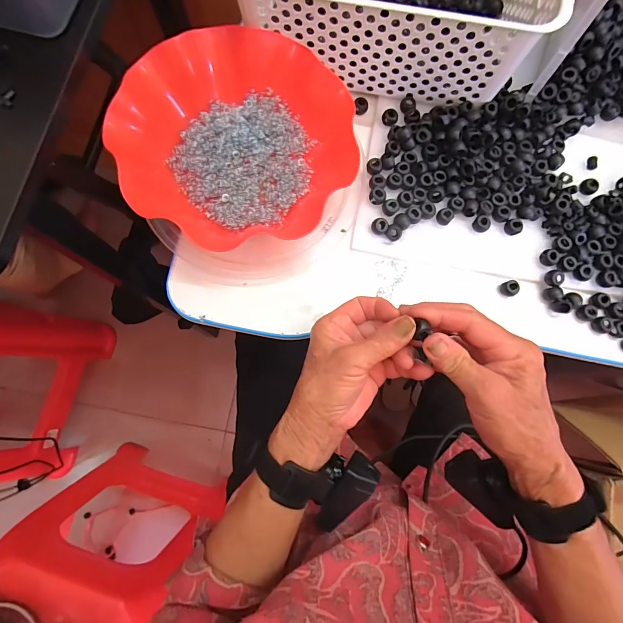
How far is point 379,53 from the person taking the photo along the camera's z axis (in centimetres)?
35.4

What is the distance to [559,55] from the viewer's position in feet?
1.159

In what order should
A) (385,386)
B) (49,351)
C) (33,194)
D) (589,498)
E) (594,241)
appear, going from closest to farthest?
1. (589,498)
2. (33,194)
3. (594,241)
4. (49,351)
5. (385,386)

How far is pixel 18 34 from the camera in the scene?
0.298 m

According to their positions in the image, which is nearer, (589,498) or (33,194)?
(589,498)

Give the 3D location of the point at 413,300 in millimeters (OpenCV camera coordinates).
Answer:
(108, -12, 377)

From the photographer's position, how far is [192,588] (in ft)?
0.931

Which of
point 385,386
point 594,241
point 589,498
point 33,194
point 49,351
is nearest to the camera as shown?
point 589,498

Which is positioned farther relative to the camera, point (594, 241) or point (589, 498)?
point (594, 241)

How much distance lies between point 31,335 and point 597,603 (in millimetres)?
973

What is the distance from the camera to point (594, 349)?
381 mm

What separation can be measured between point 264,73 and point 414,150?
177 millimetres

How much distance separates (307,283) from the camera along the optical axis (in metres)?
0.375

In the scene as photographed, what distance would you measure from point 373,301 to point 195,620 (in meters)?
0.281

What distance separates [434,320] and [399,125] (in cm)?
24.7

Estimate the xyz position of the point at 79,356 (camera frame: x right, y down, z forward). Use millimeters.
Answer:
(-582, 113, 893)

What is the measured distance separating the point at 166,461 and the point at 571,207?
970 mm

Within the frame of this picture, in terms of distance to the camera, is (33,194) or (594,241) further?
(594,241)

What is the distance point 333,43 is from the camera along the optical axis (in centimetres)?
35.6

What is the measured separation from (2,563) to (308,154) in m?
0.655

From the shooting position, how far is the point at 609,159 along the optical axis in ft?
1.343

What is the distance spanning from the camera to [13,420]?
1.024m

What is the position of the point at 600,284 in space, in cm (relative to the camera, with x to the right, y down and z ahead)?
(30.5, -2.8, 37.6)
